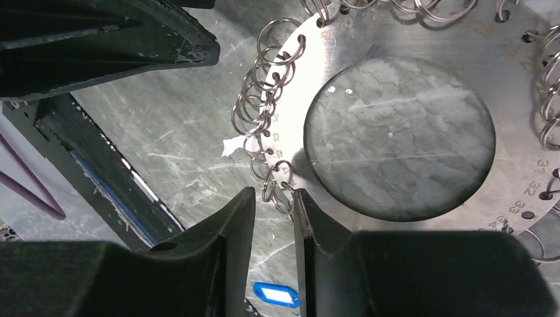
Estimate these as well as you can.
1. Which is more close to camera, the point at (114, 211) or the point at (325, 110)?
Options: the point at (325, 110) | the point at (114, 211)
the point at (325, 110)
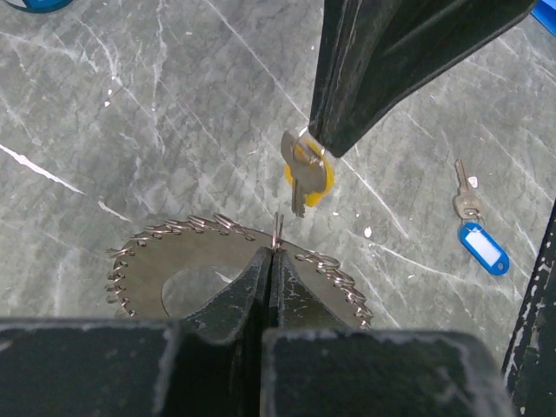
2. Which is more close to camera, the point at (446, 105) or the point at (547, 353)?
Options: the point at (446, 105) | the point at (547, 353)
the point at (547, 353)
